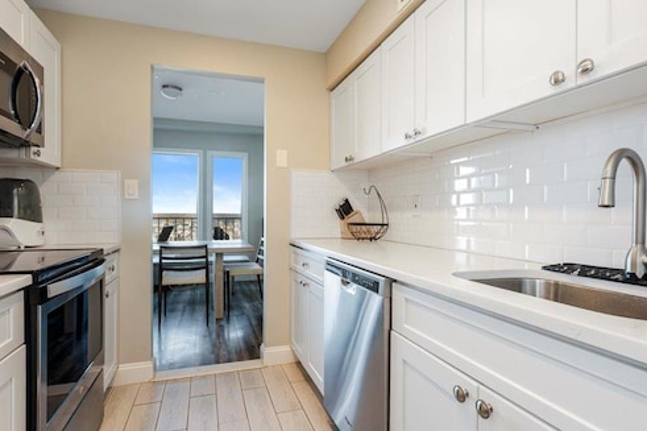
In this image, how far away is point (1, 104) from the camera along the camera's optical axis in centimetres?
133

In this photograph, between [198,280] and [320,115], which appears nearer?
[320,115]

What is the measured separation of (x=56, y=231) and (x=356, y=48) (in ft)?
7.49

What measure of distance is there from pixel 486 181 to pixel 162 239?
190 inches

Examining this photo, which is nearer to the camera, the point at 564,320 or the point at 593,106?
the point at 564,320

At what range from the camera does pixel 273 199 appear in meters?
2.56

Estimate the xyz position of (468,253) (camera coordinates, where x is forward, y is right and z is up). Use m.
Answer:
(1.72, 0.72, -0.19)

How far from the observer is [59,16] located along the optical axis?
207 cm

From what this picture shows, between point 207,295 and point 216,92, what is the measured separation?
2.40m

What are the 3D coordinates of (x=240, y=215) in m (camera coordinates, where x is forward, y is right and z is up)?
(5.93, -1.52, 0.00)

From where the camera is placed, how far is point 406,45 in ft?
5.79

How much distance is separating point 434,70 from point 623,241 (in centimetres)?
98

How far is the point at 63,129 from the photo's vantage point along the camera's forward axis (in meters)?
2.07

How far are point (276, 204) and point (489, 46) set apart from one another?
1.71 meters

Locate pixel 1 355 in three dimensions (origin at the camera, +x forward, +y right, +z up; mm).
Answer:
(913, -940, -407)

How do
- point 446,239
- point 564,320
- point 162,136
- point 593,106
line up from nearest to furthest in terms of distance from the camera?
point 564,320, point 593,106, point 446,239, point 162,136

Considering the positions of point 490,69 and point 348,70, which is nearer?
point 490,69

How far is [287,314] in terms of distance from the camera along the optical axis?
2.58 metres

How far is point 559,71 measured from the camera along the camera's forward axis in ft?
3.41

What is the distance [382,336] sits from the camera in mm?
1245

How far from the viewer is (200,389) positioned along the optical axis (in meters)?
2.11

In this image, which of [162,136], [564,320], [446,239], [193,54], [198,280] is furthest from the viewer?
[162,136]

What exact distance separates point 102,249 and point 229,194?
4.23 meters
